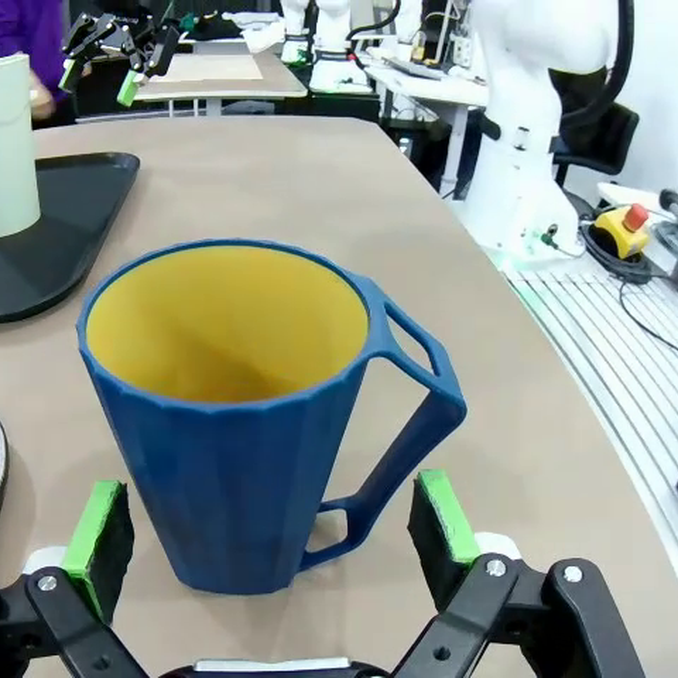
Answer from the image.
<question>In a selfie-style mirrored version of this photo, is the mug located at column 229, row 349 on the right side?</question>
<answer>Yes.</answer>
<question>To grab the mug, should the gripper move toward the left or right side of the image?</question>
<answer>Left.</answer>
